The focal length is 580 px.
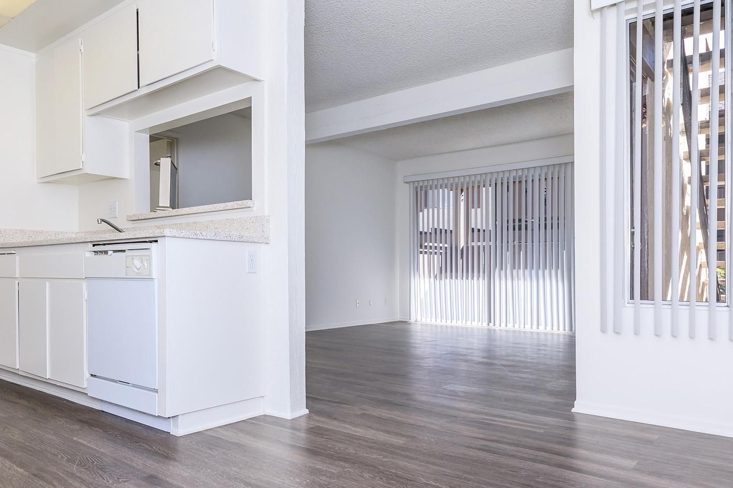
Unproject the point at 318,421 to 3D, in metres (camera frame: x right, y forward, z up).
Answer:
(-0.24, 2.74, -0.85)

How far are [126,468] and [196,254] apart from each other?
0.96 metres

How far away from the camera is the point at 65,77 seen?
3.62 m

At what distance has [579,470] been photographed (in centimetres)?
216

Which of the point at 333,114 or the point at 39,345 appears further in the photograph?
the point at 333,114

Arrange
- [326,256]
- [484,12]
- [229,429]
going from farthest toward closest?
[326,256] → [484,12] → [229,429]

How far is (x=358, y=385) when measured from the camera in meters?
3.65

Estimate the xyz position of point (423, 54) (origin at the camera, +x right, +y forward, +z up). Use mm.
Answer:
(404, 4634, 1433)

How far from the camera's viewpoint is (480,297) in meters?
8.20

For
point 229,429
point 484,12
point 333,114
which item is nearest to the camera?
point 229,429

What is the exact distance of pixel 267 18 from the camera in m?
3.00

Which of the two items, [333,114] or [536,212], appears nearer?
[333,114]

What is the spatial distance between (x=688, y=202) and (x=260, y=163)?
6.53 ft

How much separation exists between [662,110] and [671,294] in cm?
86

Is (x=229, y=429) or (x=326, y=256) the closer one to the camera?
(x=229, y=429)

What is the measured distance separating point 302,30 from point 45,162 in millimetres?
2070

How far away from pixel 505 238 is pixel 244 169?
455 centimetres

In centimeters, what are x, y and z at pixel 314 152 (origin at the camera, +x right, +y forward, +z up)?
(-68, 728, 112)

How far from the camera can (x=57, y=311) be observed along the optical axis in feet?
9.64

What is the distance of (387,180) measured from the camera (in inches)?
342

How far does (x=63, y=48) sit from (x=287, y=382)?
8.84ft

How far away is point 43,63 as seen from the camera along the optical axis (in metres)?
3.83

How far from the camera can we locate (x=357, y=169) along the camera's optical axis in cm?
802
